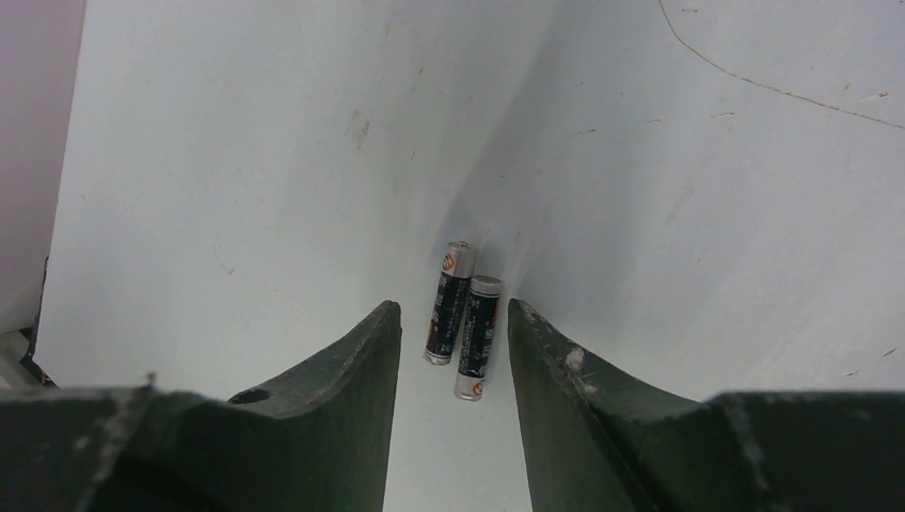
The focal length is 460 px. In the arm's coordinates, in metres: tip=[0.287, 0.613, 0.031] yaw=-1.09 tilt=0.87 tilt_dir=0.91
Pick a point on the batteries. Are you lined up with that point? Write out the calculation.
Batteries: at (480, 329)
Where the gripper would land, going straight down: (455, 310)
Offset right in the picture ≈ 0.009 m
Offset up in the picture ≈ -0.006 m
Picture right, in the arm's axes = (cos(yaw), sin(yaw)) = (cos(-1.09), sin(-1.09)) = (0.462, -0.887)
Picture up, in the arm's axes = (-sin(yaw), cos(yaw)) = (0.887, 0.462)
Move = offset right × picture right + offset up × picture up = 0.009 × (0.462, -0.887) + (-0.006) × (0.887, 0.462) = (-0.001, -0.011) m
New position = tip + move = (0.287, 0.613) + (-0.001, -0.011) = (0.286, 0.602) m
Length of the move = √((-0.001)² + (-0.011)²) = 0.011 m
Lined up (within 0.02 m)? 0.011 < 0.02, so yes
